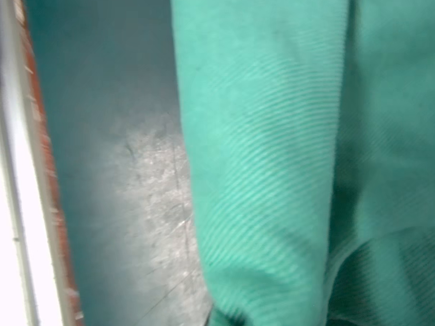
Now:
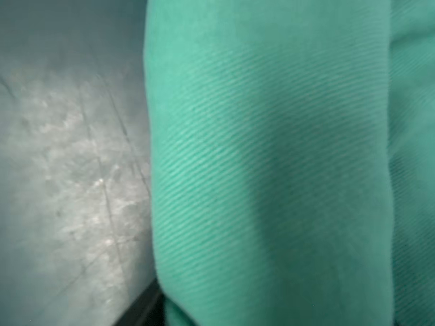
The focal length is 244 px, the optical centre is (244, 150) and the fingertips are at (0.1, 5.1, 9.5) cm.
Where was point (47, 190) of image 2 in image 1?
[147, 227]
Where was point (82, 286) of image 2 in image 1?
[164, 308]
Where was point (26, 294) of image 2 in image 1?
[127, 306]
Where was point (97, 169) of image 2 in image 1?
[181, 213]
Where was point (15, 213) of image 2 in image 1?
[126, 242]
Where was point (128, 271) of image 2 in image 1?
[197, 301]
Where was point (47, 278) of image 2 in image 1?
[142, 296]
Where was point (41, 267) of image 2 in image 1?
[138, 287]
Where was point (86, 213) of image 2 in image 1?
[171, 247]
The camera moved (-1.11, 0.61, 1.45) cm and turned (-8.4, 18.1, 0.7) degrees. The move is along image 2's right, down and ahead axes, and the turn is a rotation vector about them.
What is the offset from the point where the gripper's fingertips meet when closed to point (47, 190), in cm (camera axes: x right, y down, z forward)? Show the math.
Match in image 1: (147, 227)
Lens distortion: small, but non-square pixels can throw off triangulation
Estimated depth ≈ 9.4 cm
Right of the camera ≈ -7.7 cm
Down from the camera ≈ 1.4 cm
Offset = (right, down, depth) − fingertips = (-7.7, 1.4, 9.4) − (0.1, 5.1, 9.5) = (-7.8, -3.7, -0.1) cm
Would the fingertips close on that exact spot? no
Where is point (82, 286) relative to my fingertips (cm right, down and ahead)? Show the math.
Match in image 1: (164, 308)
Lens distortion: small
With the camera's turn undone = (164, 308) rotated by (8.4, -18.1, -0.7) degrees = (79, 283)
Shift in x = 79 − 82 = -3 px, too small to triangulate
Estimated depth ≈ 9.6 cm
Right of the camera ≈ -6.4 cm
Down from the camera ≈ 5.0 cm
Offset = (right, down, depth) − fingertips = (-6.4, 5.0, 9.6) − (0.1, 5.1, 9.5) = (-6.5, -0.1, 0.1) cm
Would the fingertips close on that exact spot? no
